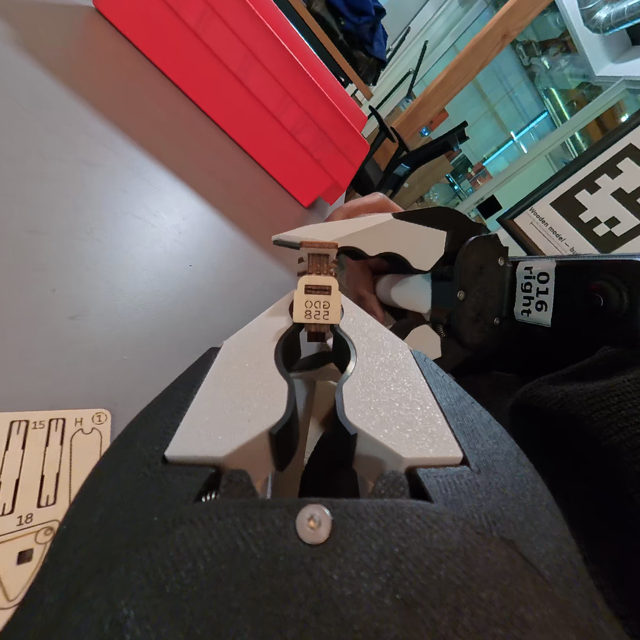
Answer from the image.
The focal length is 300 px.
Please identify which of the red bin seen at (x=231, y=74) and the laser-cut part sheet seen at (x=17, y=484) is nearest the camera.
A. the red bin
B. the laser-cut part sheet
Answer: B
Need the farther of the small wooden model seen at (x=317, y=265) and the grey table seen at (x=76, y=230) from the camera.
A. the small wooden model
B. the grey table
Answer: B
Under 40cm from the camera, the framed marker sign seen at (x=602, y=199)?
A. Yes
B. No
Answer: B
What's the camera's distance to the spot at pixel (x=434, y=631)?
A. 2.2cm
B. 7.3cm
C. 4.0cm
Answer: C
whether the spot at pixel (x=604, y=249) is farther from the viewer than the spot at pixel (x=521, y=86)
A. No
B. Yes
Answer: A
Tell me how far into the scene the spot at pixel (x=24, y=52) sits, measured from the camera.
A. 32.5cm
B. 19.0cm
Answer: B
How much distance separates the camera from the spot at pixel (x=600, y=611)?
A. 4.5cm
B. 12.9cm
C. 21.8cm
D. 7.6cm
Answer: A
